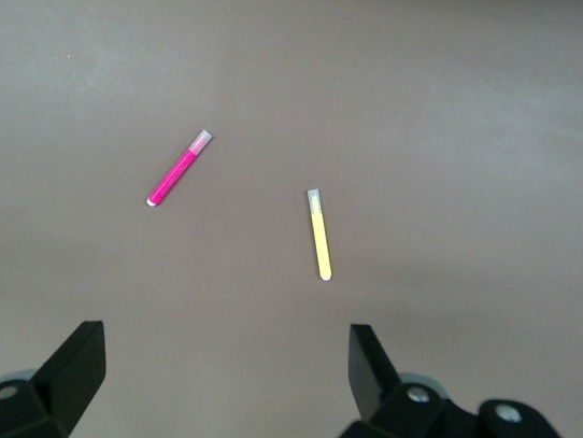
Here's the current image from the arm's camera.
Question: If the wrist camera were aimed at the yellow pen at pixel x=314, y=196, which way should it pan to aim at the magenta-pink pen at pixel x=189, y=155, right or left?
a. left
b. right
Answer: a. left

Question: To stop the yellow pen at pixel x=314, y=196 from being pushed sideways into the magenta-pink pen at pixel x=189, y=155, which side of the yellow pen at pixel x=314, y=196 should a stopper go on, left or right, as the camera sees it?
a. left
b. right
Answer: a. left

